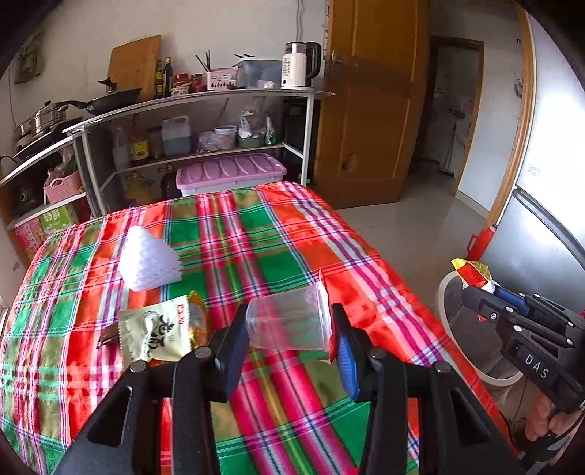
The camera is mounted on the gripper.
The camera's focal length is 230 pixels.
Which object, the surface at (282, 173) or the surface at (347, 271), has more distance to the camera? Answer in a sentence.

Comparing the surface at (282, 173) with the surface at (347, 271), the object at greater depth is the surface at (282, 173).

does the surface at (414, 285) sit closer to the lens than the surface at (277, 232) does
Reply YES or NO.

NO

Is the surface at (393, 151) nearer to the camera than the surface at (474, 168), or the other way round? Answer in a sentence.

Between the surface at (474, 168) and the surface at (393, 151), the one that comes first in depth is the surface at (393, 151).

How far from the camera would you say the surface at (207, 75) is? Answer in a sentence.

The distance between the lens and the surface at (207, 75) is 73.4 centimeters.

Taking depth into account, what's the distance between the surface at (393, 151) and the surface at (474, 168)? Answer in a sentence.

The Euclidean distance from the surface at (393, 151) to the surface at (474, 168) measures 133.9 centimeters.

